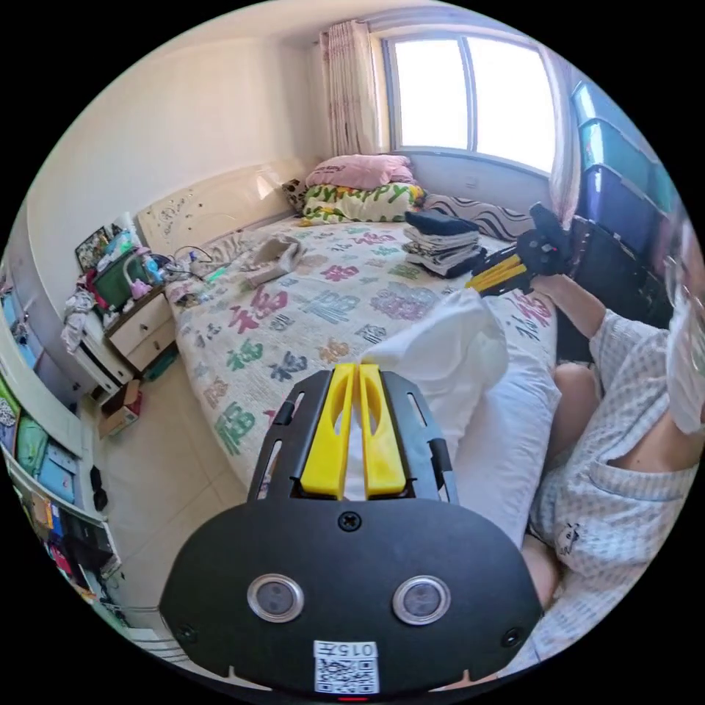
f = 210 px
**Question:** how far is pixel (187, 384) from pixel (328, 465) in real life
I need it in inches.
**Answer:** 56.2

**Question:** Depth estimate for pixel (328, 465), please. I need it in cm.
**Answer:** 6.6

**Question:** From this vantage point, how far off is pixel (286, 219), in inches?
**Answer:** 62.0

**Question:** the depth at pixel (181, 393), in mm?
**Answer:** 990

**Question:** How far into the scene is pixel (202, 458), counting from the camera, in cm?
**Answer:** 74.3

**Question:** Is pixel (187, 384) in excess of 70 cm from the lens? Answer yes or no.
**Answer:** yes

